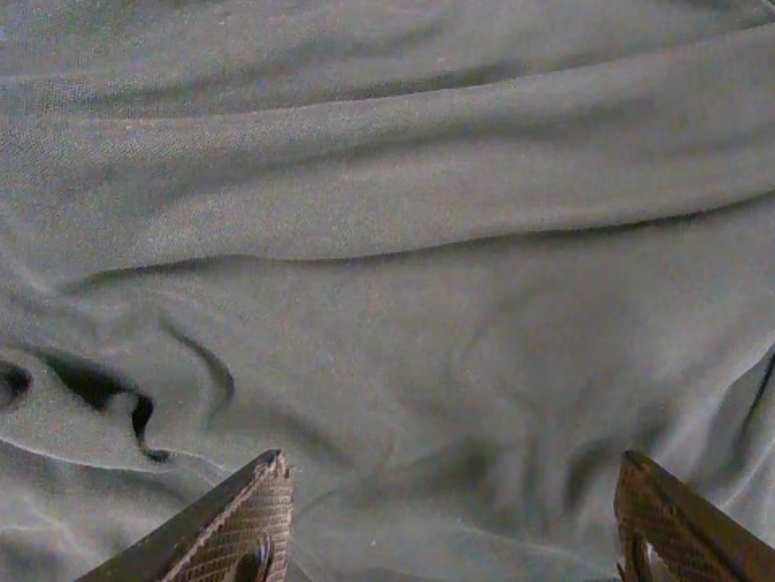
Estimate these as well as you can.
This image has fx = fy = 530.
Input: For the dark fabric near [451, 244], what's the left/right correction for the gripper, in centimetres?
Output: Something like 0.3 centimetres to the left.
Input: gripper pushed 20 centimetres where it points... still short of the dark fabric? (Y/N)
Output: N
